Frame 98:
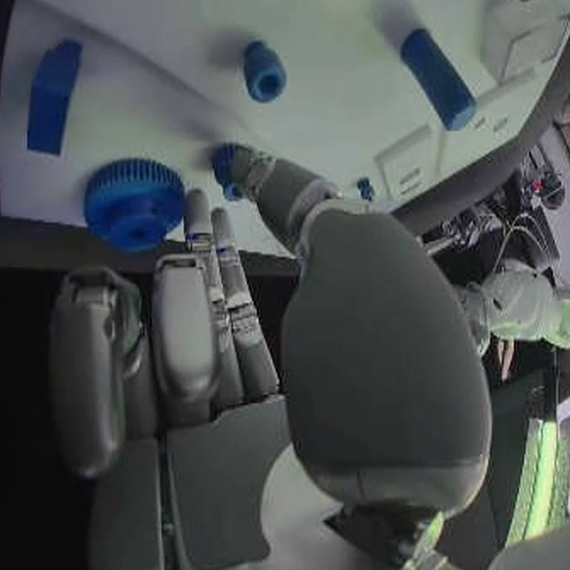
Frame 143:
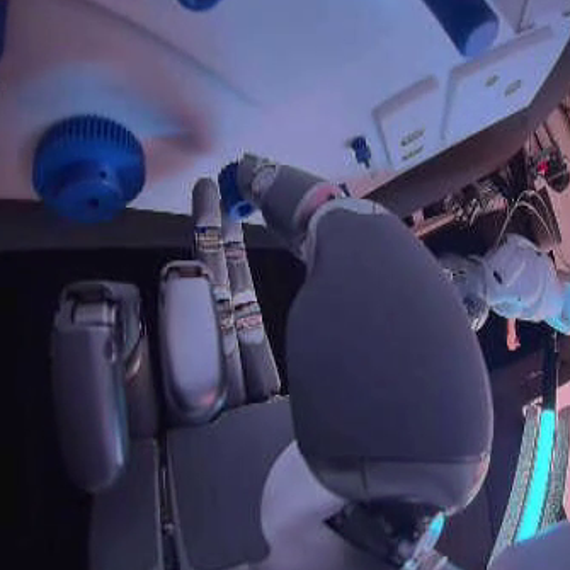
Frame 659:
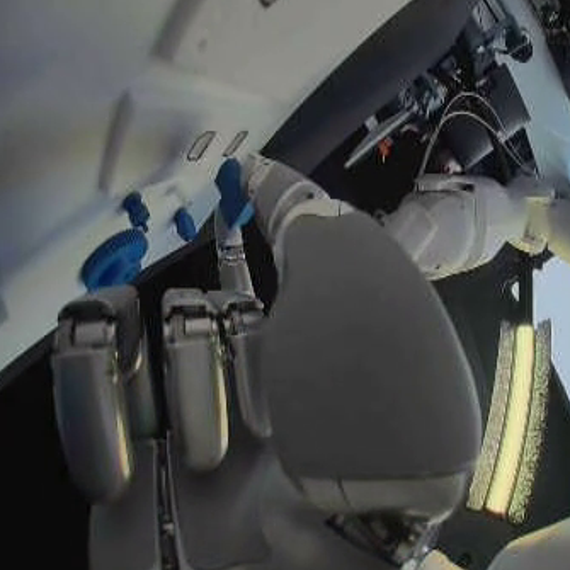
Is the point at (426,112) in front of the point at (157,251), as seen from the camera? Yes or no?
no
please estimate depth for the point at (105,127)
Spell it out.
three inches
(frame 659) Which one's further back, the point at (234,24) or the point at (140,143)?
the point at (140,143)
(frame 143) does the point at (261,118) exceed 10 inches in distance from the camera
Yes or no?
no
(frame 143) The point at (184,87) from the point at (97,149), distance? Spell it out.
two inches
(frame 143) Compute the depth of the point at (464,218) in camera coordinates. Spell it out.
forty-five inches
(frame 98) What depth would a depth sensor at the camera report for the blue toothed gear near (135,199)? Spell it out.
four inches
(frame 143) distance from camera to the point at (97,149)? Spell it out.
three inches
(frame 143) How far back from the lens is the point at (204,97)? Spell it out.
four inches
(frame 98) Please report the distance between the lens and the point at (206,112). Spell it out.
four inches
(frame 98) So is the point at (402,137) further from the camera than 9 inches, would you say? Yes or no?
no
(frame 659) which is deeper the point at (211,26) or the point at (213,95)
the point at (213,95)
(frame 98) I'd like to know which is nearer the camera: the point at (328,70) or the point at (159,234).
the point at (328,70)
